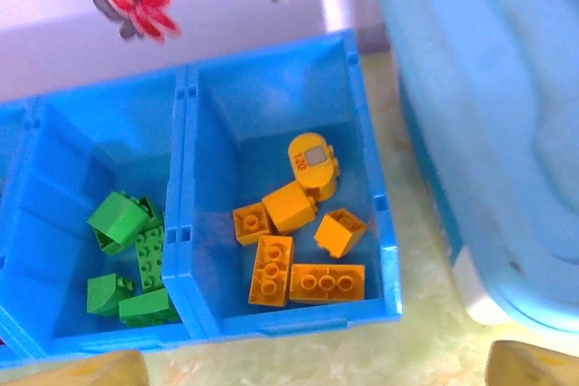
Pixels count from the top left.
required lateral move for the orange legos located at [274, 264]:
left
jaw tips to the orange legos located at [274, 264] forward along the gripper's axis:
23 centimeters
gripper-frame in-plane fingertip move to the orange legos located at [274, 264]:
3 centimeters to the left, 12 centimeters down
